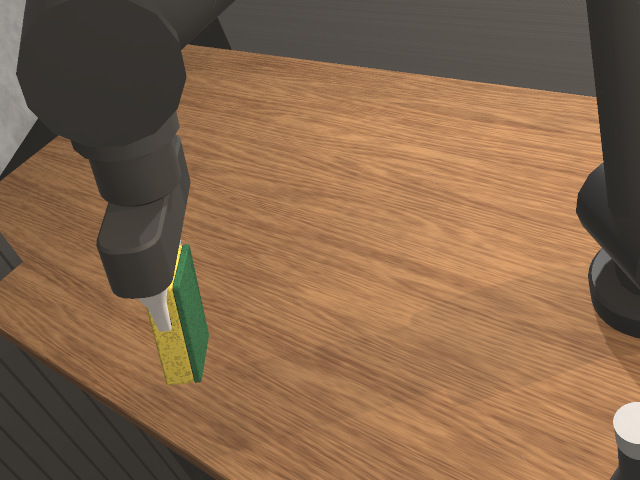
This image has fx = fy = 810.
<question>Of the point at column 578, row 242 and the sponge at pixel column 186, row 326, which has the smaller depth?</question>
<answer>The sponge at pixel column 186, row 326</answer>
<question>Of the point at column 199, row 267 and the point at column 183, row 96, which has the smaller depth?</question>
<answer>The point at column 199, row 267</answer>
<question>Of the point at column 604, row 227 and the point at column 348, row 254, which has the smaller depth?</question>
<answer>The point at column 604, row 227</answer>
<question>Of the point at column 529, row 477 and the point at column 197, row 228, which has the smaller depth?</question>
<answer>The point at column 529, row 477</answer>
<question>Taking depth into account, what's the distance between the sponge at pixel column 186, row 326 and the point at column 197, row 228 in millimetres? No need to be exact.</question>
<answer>542mm</answer>
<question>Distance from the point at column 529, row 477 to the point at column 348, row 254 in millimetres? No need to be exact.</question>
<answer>396mm</answer>
